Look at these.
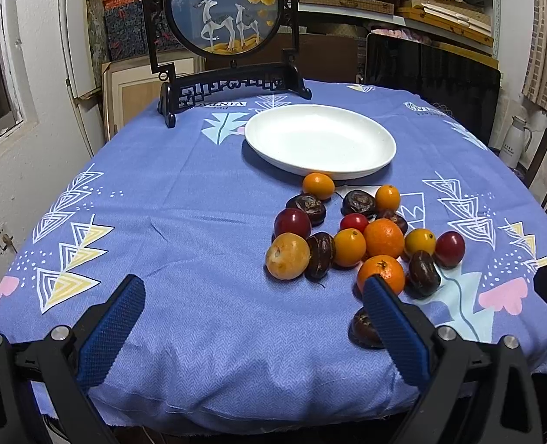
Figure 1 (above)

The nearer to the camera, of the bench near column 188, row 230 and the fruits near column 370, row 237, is the fruits.
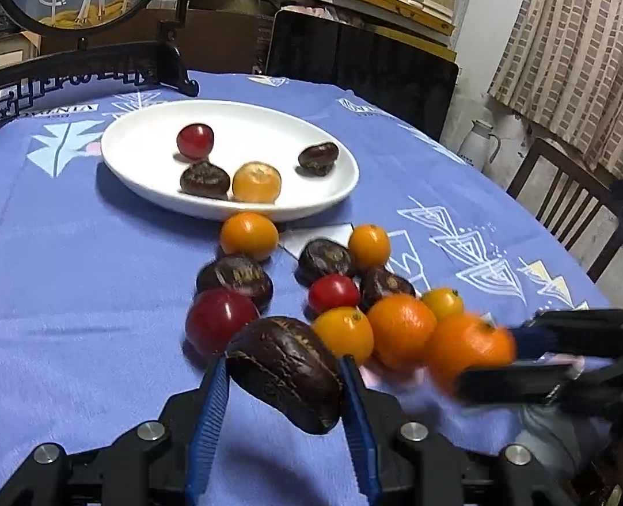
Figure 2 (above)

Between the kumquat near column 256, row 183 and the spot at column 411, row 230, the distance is 16.9 centimeters.
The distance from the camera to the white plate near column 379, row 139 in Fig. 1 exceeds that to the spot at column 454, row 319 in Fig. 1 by 24.5 centimeters.
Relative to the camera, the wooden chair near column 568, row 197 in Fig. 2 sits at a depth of 78.0 centimeters.
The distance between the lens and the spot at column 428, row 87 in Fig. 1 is 118.3 centimeters.
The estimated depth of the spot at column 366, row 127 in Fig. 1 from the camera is 47.3 centimeters.
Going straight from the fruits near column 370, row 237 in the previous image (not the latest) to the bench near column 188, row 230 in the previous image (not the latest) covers 19.8 centimeters.
